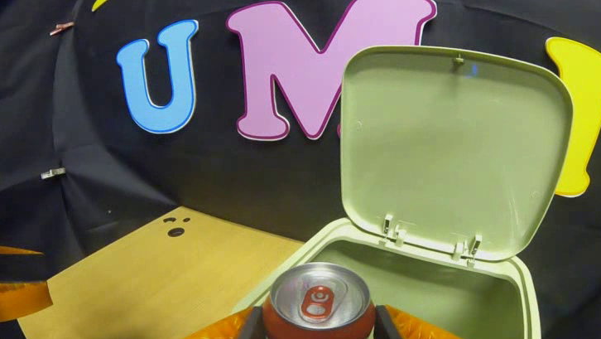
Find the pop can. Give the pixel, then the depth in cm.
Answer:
(319, 321), 10.4 cm

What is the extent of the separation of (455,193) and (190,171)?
24.99 inches

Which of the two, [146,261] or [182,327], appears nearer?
[182,327]

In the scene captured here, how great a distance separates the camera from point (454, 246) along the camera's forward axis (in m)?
0.207

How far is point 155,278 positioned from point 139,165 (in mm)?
433

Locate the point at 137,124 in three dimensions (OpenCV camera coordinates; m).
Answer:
(-0.454, -0.155, 0.631)

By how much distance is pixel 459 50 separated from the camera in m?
0.149

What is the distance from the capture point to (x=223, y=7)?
1.320ft

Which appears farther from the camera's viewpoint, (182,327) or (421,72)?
(182,327)

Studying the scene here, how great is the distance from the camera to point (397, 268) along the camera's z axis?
26.0cm

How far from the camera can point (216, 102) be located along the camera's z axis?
0.510m

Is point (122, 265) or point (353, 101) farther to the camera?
point (122, 265)

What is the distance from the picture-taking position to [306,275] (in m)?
0.128

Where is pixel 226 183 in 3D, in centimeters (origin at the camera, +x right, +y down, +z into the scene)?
(-18.3, 3.6, 63.7)

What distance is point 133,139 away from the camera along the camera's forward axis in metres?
0.680

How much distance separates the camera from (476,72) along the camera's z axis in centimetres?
15.1

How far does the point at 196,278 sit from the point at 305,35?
59.7 cm

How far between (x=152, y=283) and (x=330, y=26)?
26.96 inches
